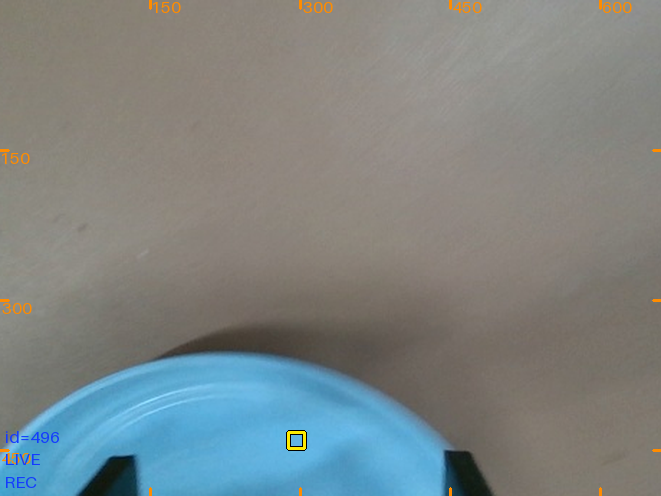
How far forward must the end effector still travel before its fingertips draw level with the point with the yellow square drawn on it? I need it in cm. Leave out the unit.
4.0
